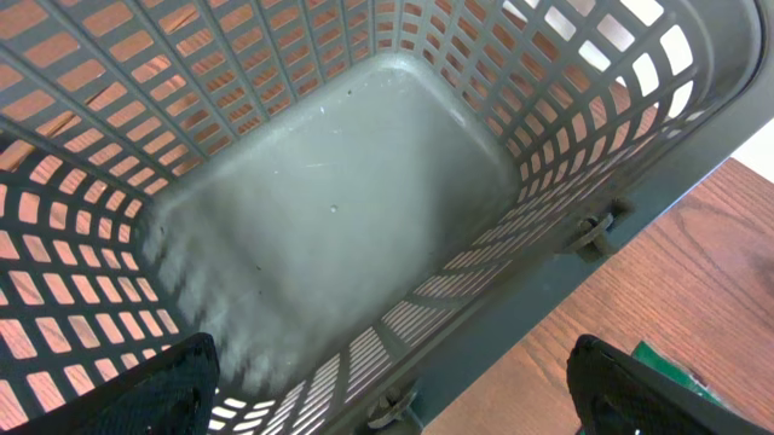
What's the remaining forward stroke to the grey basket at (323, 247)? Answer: ~26.4cm
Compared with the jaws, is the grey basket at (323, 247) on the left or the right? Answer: Left
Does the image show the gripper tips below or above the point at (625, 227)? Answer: Below
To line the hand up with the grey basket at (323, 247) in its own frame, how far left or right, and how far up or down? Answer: Left by 6.5cm / down by 12.3cm
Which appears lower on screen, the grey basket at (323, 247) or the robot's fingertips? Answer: The robot's fingertips
